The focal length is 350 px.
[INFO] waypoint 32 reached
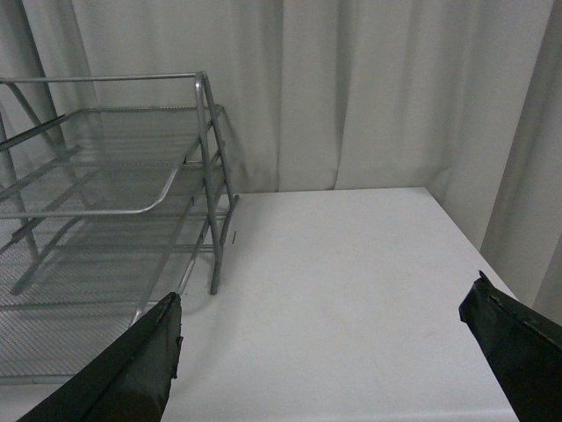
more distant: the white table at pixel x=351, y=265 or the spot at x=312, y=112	spot at x=312, y=112
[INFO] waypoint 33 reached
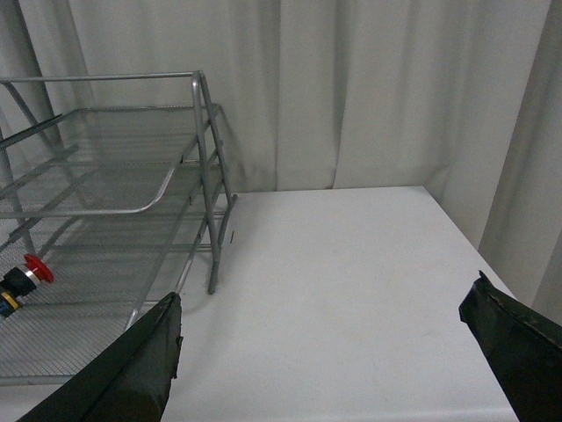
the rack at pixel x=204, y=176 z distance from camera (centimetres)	48
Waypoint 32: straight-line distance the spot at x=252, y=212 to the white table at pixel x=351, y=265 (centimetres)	23
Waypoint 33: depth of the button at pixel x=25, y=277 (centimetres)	35
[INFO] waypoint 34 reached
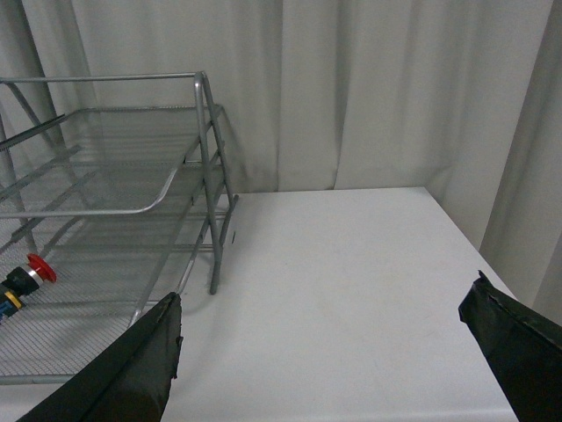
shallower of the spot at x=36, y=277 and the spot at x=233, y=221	spot at x=36, y=277
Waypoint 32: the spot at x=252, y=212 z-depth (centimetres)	67
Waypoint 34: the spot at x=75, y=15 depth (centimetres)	57
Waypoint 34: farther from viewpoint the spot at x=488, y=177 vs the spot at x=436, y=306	spot at x=488, y=177
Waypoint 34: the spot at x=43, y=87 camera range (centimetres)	61
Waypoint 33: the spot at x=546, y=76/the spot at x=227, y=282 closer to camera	spot at x=227, y=282
